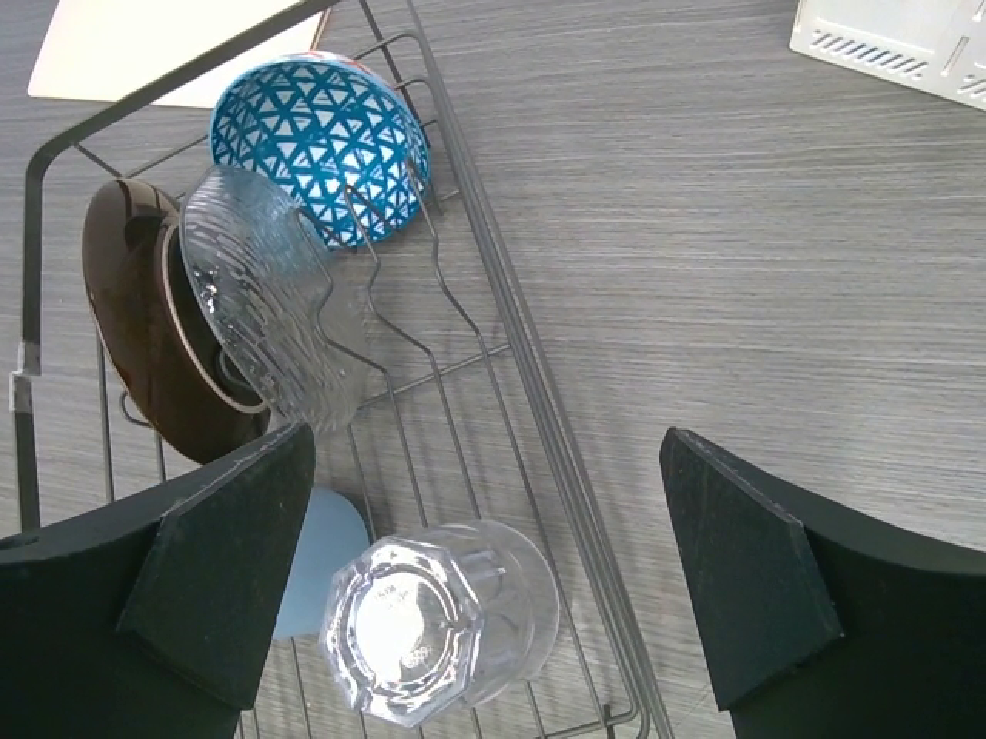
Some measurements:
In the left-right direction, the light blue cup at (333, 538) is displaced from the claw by 3.2 in left.
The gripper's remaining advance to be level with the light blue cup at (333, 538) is 2.0 in.
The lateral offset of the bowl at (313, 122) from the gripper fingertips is 3.8 in left.
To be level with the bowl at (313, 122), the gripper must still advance 8.9 in.
